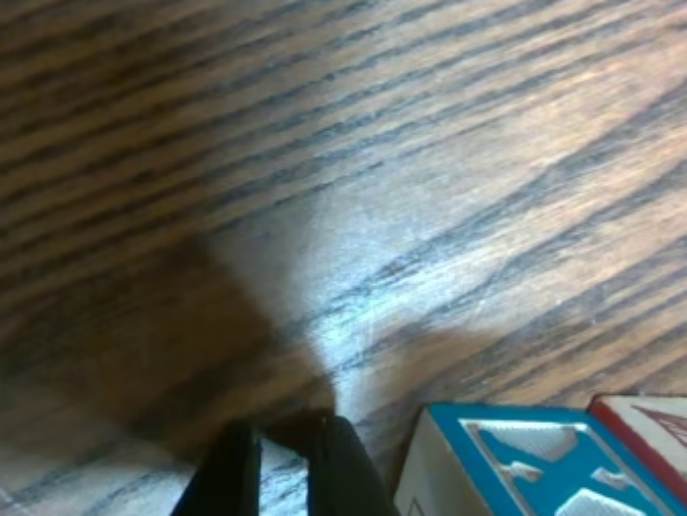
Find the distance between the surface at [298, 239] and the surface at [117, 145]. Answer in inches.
approx. 1.0 in
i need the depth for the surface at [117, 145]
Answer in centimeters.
approx. 7.3 cm
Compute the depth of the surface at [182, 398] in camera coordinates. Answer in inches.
approx. 3.6 in
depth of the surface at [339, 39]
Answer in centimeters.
approx. 7.6 cm
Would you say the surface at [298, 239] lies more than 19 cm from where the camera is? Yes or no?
no
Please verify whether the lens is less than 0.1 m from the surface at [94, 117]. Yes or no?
yes
